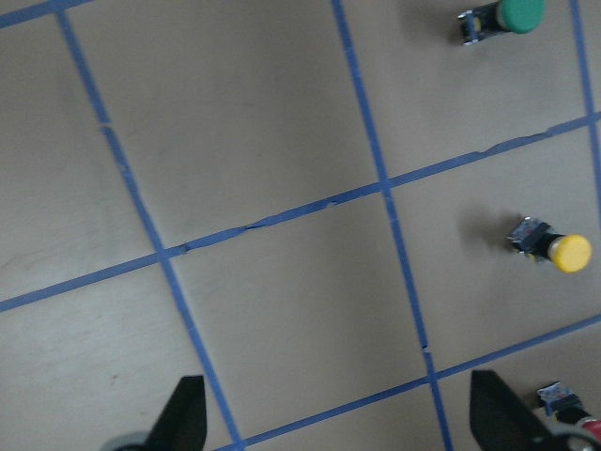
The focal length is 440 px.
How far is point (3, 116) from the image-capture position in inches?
15.96

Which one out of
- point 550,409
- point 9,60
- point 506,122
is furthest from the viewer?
point 550,409

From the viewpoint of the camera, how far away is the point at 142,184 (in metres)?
0.431

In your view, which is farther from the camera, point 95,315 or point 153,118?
point 95,315

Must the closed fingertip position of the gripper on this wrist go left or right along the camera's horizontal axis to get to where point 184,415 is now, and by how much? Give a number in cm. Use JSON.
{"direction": "left", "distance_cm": 4.5}

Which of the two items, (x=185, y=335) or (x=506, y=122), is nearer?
(x=506, y=122)

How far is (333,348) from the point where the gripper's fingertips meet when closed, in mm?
342

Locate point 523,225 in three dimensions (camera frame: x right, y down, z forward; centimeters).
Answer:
(23.7, -0.1, 46.8)

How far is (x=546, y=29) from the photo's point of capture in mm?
424

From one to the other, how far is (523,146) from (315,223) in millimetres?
229

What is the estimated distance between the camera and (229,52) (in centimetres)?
40.7

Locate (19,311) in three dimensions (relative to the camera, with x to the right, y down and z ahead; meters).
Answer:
(-0.295, 0.089, 0.453)

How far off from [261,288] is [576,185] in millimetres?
354

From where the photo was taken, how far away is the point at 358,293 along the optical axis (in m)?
0.478

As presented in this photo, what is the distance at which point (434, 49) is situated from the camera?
1.381ft

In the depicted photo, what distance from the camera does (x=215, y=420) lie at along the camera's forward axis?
50.2 centimetres

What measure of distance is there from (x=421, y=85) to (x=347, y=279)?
8.31 inches

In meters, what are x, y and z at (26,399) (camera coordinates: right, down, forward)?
(-0.304, 0.192, 0.478)

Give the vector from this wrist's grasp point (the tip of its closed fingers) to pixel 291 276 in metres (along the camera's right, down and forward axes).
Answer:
(-0.023, -0.003, 0.307)

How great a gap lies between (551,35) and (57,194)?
1.667 ft

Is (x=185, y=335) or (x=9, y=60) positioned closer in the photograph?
(x=9, y=60)

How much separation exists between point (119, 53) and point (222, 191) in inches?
6.14

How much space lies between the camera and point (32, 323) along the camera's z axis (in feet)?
1.499

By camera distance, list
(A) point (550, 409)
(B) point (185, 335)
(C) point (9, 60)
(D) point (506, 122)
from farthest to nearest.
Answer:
(A) point (550, 409), (B) point (185, 335), (D) point (506, 122), (C) point (9, 60)

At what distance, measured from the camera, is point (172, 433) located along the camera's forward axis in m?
0.112

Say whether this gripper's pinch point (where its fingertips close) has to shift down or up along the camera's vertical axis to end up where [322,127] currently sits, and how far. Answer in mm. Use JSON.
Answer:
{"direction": "up", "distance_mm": 154}

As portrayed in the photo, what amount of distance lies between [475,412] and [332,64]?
351 mm
